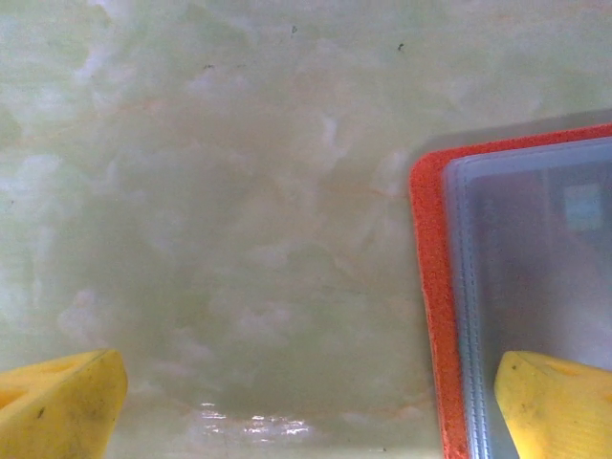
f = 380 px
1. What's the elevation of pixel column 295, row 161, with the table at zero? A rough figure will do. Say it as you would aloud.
Zero millimetres
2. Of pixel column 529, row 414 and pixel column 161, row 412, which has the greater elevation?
Pixel column 529, row 414
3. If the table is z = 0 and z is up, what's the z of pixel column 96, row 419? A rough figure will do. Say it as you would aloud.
Twenty millimetres
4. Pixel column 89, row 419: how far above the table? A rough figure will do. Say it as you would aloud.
Twenty-three millimetres
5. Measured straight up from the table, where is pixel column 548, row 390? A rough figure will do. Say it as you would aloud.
Twenty-eight millimetres
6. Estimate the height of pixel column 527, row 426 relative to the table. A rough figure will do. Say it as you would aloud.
Twenty millimetres
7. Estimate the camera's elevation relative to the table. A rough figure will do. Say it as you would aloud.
One hundred one millimetres
